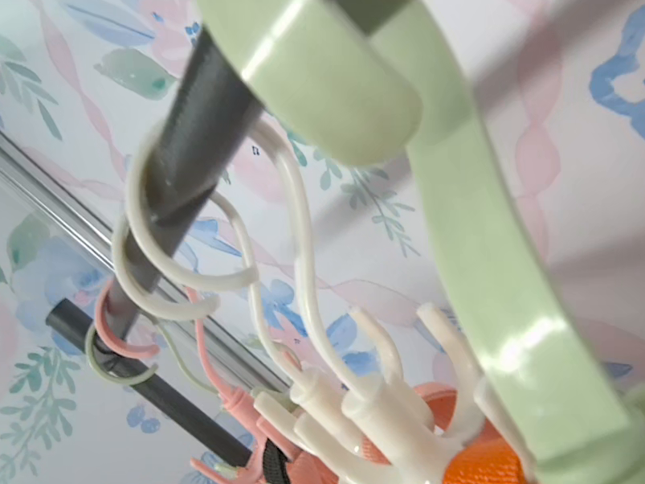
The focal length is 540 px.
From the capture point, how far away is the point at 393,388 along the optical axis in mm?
154

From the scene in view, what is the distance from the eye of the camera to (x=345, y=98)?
7.0cm

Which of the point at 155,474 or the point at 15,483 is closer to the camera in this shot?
the point at 15,483

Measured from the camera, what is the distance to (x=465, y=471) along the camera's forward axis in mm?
146

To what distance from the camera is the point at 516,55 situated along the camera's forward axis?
0.923 feet

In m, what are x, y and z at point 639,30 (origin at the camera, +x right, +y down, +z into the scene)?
(0.140, -0.085, 0.241)

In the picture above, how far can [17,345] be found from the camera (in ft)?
2.142

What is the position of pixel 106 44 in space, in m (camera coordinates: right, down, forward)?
(-0.178, -0.150, 0.480)

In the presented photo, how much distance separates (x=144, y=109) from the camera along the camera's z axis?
51.1cm

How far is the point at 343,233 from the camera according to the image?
46.4cm

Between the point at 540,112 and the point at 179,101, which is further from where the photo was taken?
the point at 540,112

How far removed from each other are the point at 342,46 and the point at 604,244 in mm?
303

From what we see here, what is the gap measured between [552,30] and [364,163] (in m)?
0.231

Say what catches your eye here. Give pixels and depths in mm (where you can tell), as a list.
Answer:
- white hook [414,483]: 151 mm
- green hook [487,291]

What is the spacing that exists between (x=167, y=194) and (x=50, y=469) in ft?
2.056

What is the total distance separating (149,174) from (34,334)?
63.0 cm

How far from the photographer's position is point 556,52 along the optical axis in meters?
0.269

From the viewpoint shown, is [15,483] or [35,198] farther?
[35,198]
